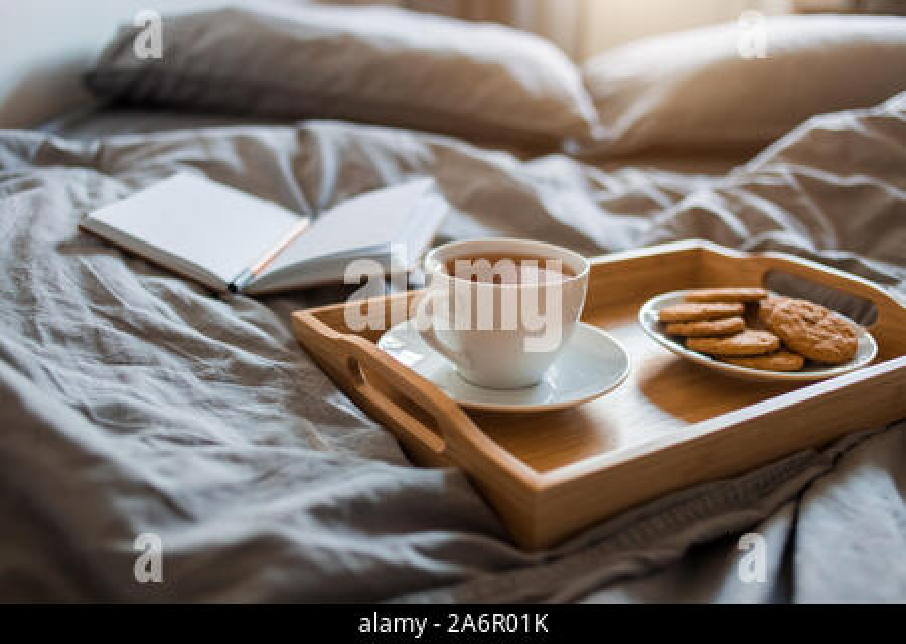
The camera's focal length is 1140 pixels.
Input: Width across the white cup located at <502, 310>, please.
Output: I'd say 3.9 inches.
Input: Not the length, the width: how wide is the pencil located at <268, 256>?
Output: Maybe 0.3 inches.
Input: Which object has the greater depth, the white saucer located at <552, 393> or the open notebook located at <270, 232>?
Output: The open notebook sits farther back.
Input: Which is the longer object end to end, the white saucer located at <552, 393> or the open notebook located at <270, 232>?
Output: Looks like the open notebook.
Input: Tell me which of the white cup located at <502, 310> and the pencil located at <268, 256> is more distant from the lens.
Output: The pencil sits farther back.
